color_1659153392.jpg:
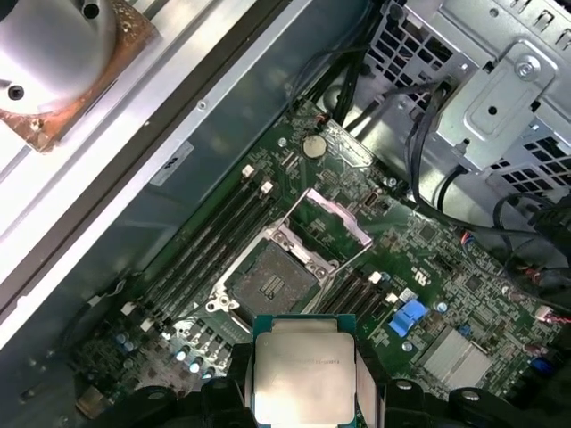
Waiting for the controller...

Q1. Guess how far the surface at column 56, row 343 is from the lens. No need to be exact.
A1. ~0.24 meters

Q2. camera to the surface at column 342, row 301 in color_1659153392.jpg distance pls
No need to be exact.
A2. ~0.30 meters

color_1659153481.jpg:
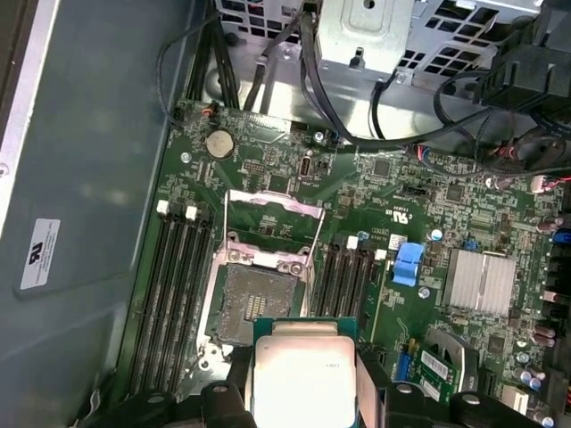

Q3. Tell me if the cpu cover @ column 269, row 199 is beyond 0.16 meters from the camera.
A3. yep

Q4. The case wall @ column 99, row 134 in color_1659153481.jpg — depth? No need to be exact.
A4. ~0.18 meters

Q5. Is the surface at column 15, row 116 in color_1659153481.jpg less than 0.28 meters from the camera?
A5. yep

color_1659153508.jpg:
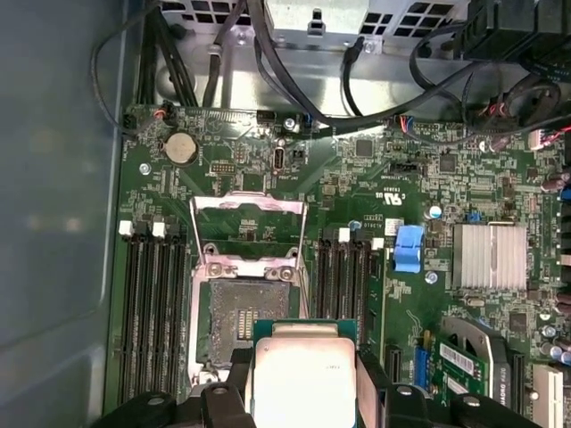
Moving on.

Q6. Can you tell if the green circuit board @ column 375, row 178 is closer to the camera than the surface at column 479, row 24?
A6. nope

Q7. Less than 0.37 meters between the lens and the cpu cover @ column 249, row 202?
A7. yep

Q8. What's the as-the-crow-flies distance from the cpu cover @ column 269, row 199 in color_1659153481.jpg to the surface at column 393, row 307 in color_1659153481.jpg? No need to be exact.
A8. ~0.12 meters

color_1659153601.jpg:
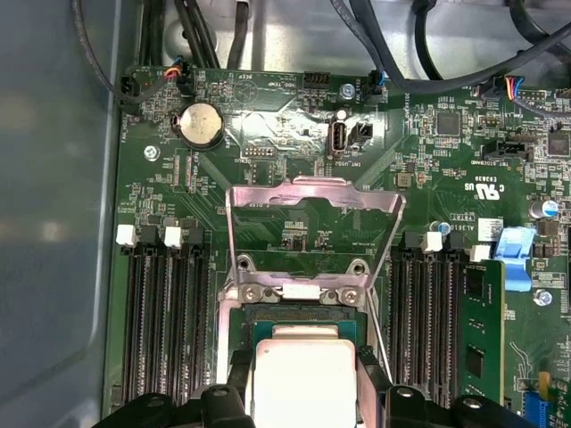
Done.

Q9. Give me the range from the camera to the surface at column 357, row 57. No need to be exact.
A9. ~0.19 meters

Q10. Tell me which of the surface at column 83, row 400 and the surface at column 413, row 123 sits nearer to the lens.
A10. the surface at column 83, row 400

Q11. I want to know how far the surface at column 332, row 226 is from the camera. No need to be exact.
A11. ~0.17 meters

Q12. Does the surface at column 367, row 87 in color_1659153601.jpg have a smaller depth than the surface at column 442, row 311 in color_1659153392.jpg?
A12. yep

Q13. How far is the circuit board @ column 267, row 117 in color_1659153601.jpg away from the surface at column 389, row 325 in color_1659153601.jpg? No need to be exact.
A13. ~0.12 meters

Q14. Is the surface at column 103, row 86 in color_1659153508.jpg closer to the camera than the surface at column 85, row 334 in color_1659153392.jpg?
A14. yep

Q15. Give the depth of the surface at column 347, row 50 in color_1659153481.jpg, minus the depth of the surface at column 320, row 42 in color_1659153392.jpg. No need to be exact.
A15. -0.07 meters

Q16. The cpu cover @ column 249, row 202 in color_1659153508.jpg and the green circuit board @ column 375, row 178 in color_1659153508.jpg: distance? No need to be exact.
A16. ~0.09 meters

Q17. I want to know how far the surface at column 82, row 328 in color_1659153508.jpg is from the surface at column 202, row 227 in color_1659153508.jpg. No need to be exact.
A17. ~0.09 meters

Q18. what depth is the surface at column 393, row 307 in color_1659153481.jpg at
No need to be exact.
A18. ~0.26 meters

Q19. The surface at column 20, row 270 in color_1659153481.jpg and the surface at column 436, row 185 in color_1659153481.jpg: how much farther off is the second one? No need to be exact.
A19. ~0.13 meters

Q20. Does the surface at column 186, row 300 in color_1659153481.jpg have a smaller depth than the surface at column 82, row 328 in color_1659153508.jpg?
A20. nope

